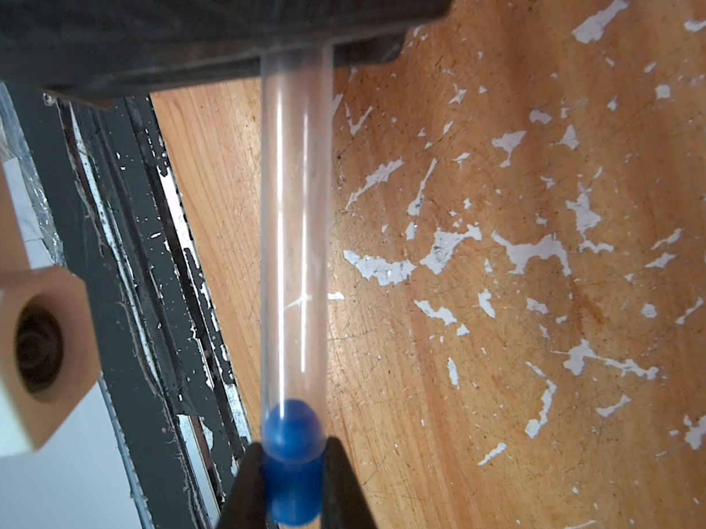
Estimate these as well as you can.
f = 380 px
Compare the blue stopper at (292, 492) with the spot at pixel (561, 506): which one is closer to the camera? the blue stopper at (292, 492)
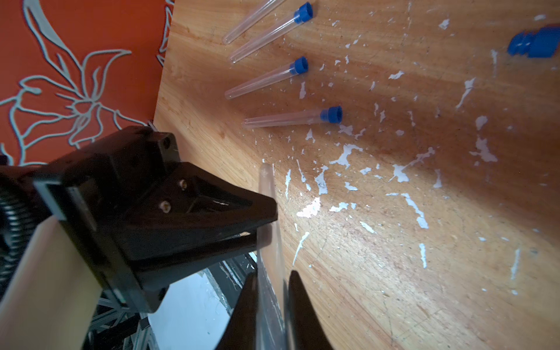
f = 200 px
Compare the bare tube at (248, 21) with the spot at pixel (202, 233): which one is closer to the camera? the spot at pixel (202, 233)
